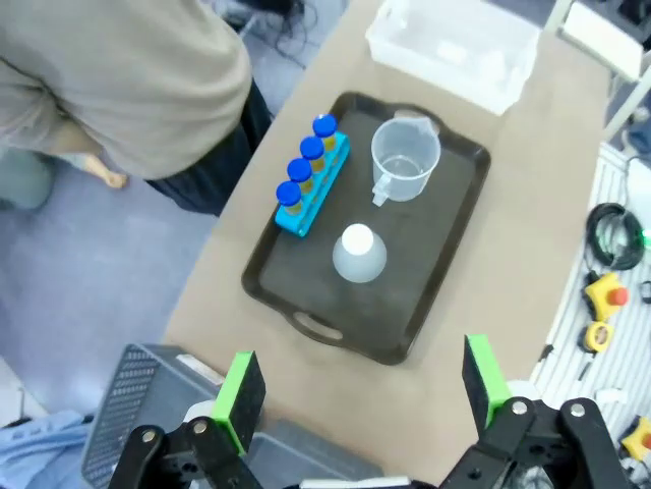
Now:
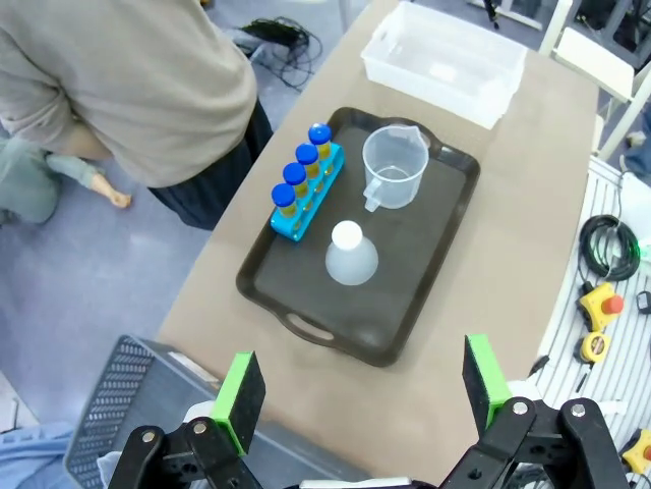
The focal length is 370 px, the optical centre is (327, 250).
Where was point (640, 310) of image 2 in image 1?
[643, 299]
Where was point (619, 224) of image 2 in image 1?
[626, 213]
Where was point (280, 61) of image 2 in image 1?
[274, 31]
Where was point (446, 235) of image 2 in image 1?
[455, 229]
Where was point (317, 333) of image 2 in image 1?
[326, 332]
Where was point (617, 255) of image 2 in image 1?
[623, 243]
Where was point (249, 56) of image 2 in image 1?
[242, 28]
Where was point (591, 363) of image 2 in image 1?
[594, 352]
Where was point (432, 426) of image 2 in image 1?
[441, 420]
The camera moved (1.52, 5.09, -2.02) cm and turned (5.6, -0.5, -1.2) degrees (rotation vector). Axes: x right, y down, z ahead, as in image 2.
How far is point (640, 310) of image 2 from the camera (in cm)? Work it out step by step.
Match in image 1: (643, 299)
Lens distortion: too large to triangulate
Depth ≈ 62.2 cm
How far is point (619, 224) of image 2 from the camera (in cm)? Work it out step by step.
Match in image 1: (626, 213)
Lens distortion: too large to triangulate
Depth ≈ 65.5 cm
